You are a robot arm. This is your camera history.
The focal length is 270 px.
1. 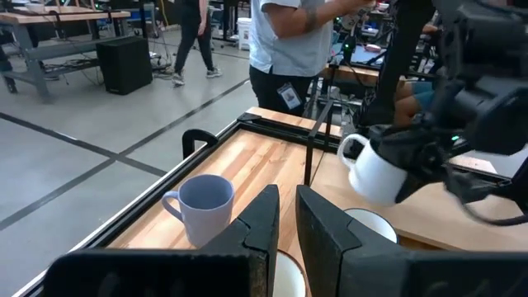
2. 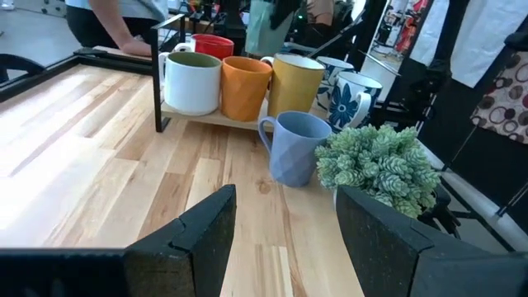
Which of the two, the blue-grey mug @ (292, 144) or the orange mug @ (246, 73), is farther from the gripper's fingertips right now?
orange mug

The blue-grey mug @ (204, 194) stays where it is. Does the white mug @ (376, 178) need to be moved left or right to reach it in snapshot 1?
left

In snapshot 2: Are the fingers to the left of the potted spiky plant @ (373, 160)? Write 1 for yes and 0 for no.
1

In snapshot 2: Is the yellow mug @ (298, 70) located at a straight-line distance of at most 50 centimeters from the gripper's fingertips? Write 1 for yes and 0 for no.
1

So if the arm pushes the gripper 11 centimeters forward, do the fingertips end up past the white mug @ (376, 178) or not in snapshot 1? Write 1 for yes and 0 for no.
0

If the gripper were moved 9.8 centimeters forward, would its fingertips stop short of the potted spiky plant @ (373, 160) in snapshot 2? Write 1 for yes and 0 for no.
1

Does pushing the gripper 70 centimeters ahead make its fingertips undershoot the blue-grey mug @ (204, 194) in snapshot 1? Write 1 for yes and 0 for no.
0

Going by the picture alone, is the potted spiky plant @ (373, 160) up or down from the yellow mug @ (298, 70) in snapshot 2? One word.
down

